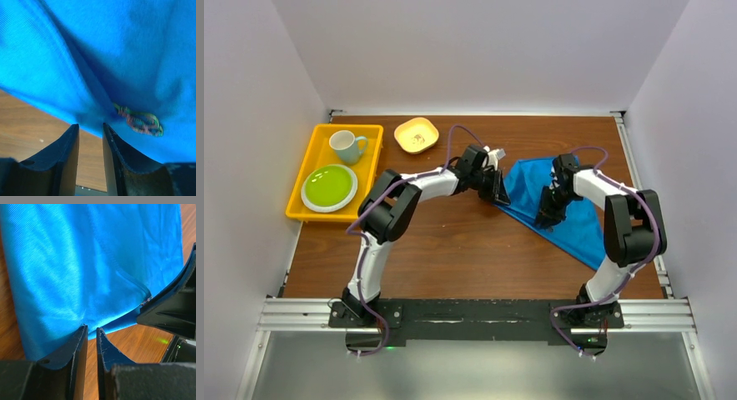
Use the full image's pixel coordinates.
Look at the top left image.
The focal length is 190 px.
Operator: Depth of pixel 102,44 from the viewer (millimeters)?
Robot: 103 mm
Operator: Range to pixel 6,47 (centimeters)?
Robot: 11.8 cm
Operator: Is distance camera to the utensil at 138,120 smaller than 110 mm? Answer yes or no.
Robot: No
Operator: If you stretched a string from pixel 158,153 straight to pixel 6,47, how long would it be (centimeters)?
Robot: 14.7 cm
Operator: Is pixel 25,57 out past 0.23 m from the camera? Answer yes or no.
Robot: No
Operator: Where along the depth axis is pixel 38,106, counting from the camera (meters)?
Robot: 0.153 m
